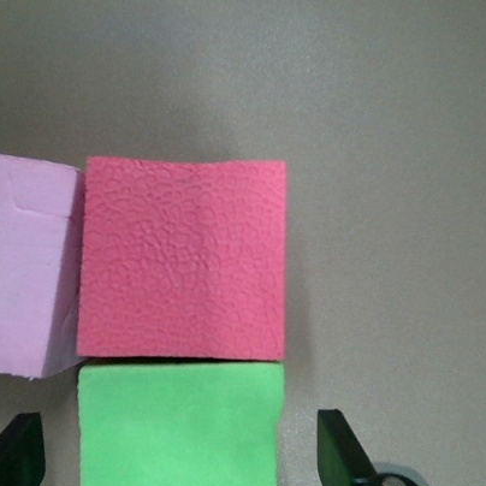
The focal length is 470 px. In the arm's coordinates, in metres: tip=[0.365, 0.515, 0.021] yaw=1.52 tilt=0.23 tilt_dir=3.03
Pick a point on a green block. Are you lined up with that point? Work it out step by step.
Green block: at (182, 449)
Where the gripper would land: (181, 421)
Error right in the image ≈ 0.002 m
Error up in the image ≈ 0.001 m
Image right, in the arm's axes = (cos(yaw), sin(yaw)) = (cos(1.52), sin(1.52)) = (0.051, 0.999)
Image up, in the arm's axes = (-sin(yaw), cos(yaw)) = (-0.999, 0.051)
Move = error right * image right + error up * image up = 0.002 * (0.051, 0.999) + 0.001 * (-0.999, 0.051) = (-0.001, 0.002) m
Goal = tip + move = (0.365, 0.515) + (-0.001, 0.002) = (0.364, 0.517) m
Distance to move = sqrt((-0.001)^2 + 0.002^2) = 0.002 m
Lined up (within 0.02 m)? 0.002 < 0.02, so yes
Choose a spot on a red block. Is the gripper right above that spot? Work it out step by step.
Red block: at (183, 259)
Where the gripper would land: (181, 421)
Error right in the image ≈ 0.002 m
Error up in the image ≈ 0.053 m
Image right, in the arm's axes = (cos(yaw), sin(yaw)) = (cos(1.52), sin(1.52)) = (0.051, 0.999)
Image up, in the arm's axes = (-sin(yaw), cos(yaw)) = (-0.999, 0.051)
Move = error right * image right + error up * image up = 0.002 * (0.051, 0.999) + 0.053 * (-0.999, 0.051) = (-0.053, 0.005) m
Goal = tip + move = (0.365, 0.515) + (-0.053, 0.005) = (0.312, 0.520) m
Distance to move = sqrt((-0.053)^2 + 0.005^2) = 0.053 m
Lined up (within 0.02 m)? 0.053 >= 0.02, so no
